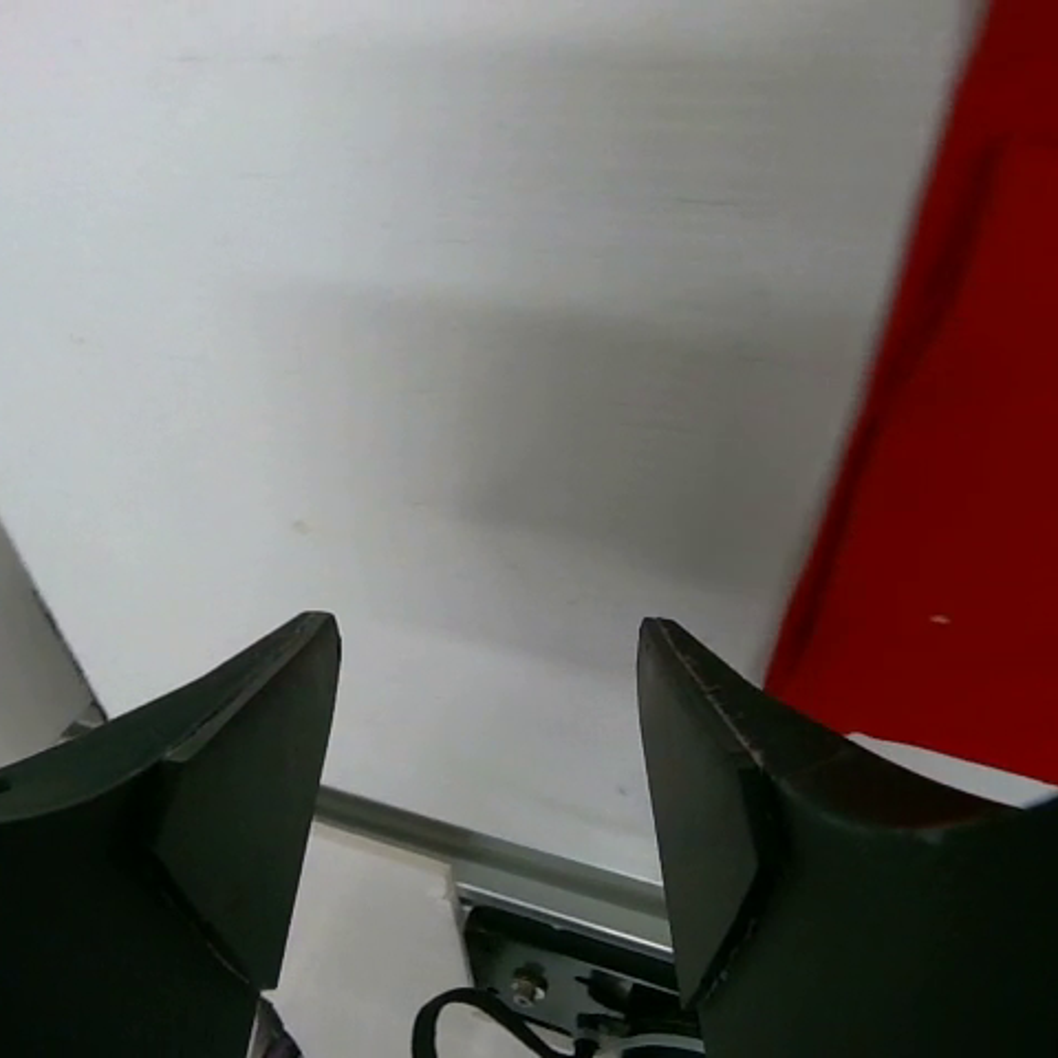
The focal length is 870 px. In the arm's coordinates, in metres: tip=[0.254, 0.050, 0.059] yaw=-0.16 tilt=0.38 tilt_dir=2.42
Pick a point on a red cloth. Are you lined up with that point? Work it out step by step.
Red cloth: at (1012, 605)
Spot straight below the gripper: (569, 468)
Offset right in the picture ≈ 0.092 m
Offset up in the picture ≈ -0.011 m
Picture right, in the arm's axes = (cos(yaw), sin(yaw)) = (cos(-0.16), sin(-0.16)) = (0.987, -0.159)
Picture up, in the arm's axes = (-sin(yaw), cos(yaw)) = (0.159, 0.987)
Move = offset right * picture right + offset up * picture up = 0.092 * (0.987, -0.159) + (-0.011) * (0.159, 0.987) = (0.089, -0.025) m
New position = tip + move = (0.254, 0.050) + (0.089, -0.025) = (0.343, 0.025) m
Length of the move = sqrt(0.089^2 + (-0.025)^2) = 0.092 m
Lined up (within 0.02 m)? 0.092 >= 0.02, so no
